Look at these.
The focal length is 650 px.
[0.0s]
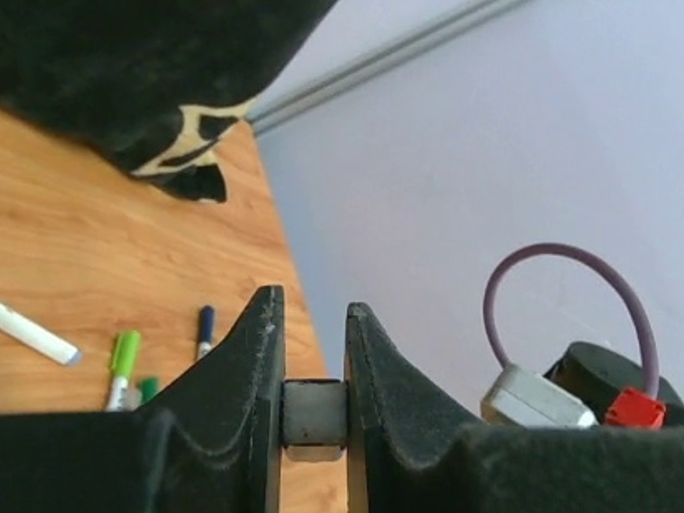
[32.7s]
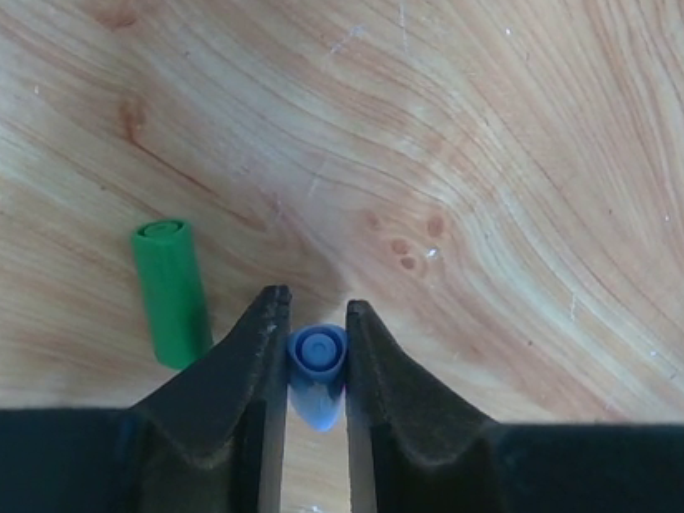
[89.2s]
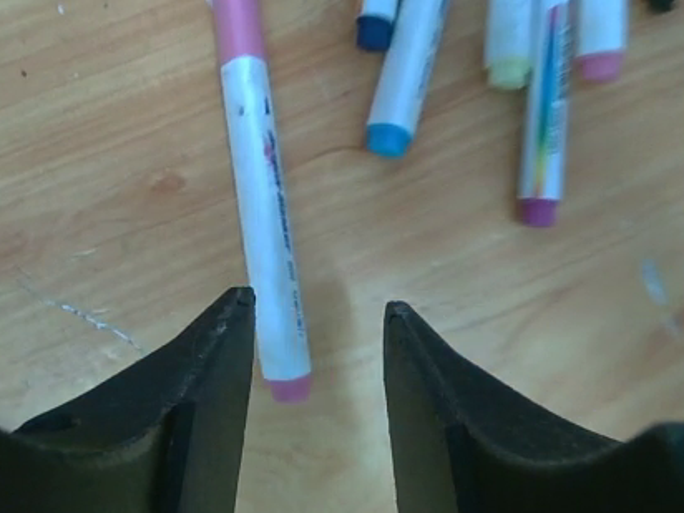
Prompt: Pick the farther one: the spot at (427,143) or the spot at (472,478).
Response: the spot at (427,143)

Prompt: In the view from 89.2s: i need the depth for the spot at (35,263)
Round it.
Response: about 17cm

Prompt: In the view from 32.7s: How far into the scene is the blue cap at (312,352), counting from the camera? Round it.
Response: about 13cm

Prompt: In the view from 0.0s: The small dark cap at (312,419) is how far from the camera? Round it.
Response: about 11cm

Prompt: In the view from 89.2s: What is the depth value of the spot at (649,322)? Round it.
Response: about 20cm

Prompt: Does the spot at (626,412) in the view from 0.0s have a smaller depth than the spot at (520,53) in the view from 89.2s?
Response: no

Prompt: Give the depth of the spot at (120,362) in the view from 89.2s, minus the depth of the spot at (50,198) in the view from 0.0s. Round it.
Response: -28cm

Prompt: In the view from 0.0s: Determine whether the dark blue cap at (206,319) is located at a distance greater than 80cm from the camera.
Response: no

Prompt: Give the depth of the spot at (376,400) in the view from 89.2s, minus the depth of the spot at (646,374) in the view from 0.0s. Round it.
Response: -17cm

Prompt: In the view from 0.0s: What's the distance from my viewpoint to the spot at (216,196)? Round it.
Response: about 66cm

